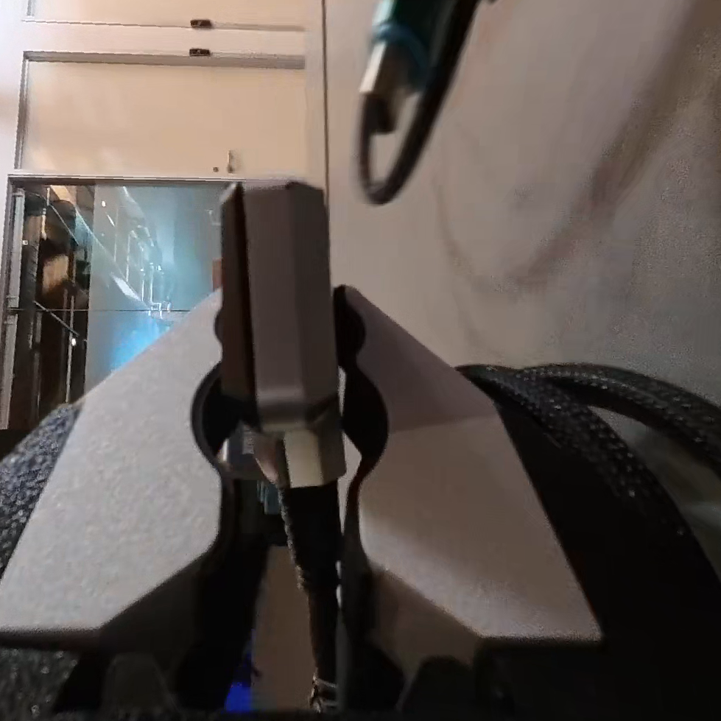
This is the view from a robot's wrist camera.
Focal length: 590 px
Input: At what distance from the camera does the point at [438, 384] appear? (in feet) Digits only.
Output: 0.3
Input: At what distance from the camera does the point at [1, 210] appear? (in feet) Digits only.
Output: 12.3
Input: At what distance from the camera does the point at [163, 143] appear? (in feet) Digits only.
Output: 13.4
Input: At what distance from the camera does the point at [24, 369] appear? (in feet) Digits only.
Output: 12.1
Input: At what distance from the camera does the point at [652, 451] appear? (in feet) Digits only.
Output: 0.3
